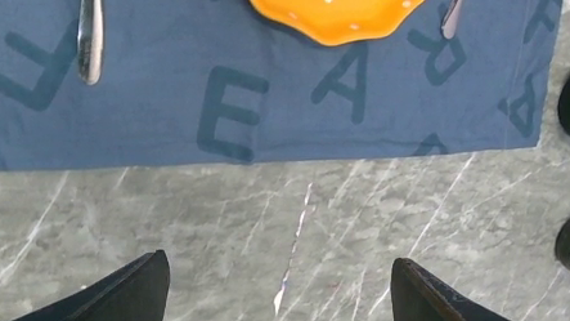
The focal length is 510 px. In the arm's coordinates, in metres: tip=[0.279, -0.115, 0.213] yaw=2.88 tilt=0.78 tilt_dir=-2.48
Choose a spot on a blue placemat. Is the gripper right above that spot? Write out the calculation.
Blue placemat: pixel (206, 81)
Spot straight below the gripper: (128, 155)
Offset right in the image ≈ 0.052 m
Offset up in the image ≈ 0.044 m
Image right, in the arm's axes = (cos(yaw), sin(yaw)) = (cos(2.88), sin(2.88)) = (-0.966, 0.259)
Image up, in the arm's axes = (-sin(yaw), cos(yaw)) = (-0.259, -0.966)
Move = offset right × image right + offset up × image up = 0.052 × (-0.966, 0.259) + 0.044 × (-0.259, -0.966) = (-0.062, -0.029) m
Goal = tip + move = (0.279, -0.115) + (-0.062, -0.029) = (0.217, -0.144) m
Distance to move = √((-0.062)² + (-0.029)²) = 0.068 m
Lined up (within 0.02 m)? 0.068 ≥ 0.02, so no
